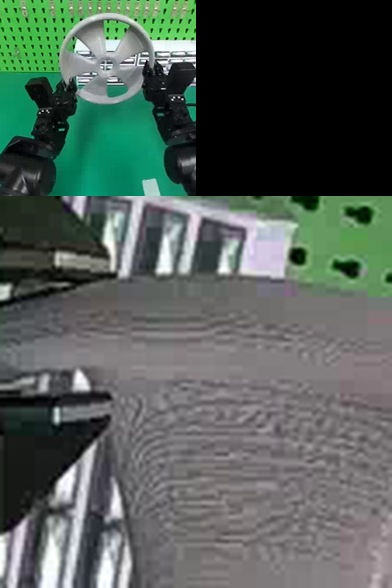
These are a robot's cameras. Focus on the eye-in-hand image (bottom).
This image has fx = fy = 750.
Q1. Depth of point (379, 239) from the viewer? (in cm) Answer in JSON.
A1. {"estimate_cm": 62.6}

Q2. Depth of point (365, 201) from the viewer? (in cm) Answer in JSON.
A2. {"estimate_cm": 62.3}

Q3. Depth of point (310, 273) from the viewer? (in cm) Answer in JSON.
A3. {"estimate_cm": 64.8}

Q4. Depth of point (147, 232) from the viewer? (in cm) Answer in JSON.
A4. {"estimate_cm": 57.0}

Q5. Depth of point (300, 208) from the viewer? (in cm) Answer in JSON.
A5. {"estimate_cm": 64.0}

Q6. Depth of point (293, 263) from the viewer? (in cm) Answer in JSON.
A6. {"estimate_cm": 65.1}

